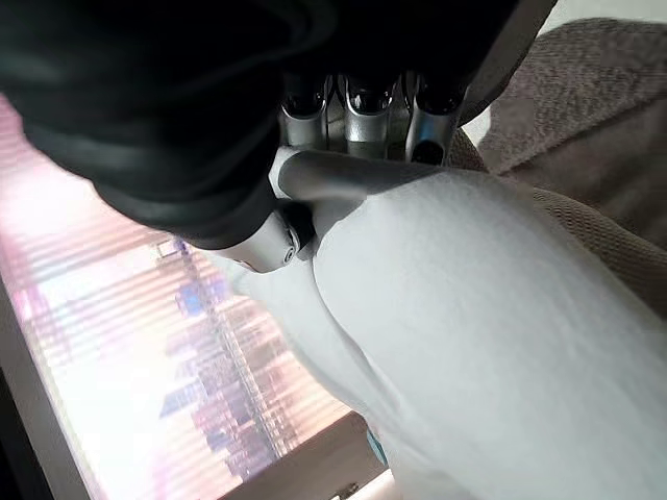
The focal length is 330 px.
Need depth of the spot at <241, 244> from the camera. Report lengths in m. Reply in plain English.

Close to 0.090 metres.

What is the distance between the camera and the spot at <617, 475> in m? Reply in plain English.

The depth is 0.067 metres.

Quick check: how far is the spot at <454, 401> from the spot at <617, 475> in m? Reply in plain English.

Estimated: 0.034 metres.

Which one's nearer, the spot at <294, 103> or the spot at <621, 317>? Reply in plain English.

That would be the spot at <621, 317>.

